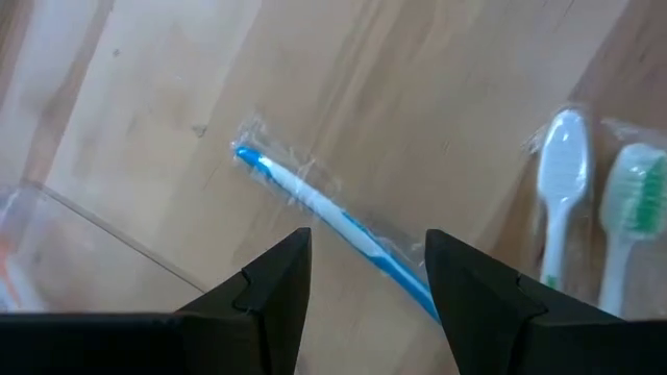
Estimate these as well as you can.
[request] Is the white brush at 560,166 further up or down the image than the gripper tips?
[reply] Up
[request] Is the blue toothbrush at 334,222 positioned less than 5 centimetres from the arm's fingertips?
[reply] Yes
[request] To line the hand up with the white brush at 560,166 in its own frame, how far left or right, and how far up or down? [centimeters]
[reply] 7.1 centimetres to the right and 2.2 centimetres up
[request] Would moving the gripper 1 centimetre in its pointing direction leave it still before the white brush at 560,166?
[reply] Yes
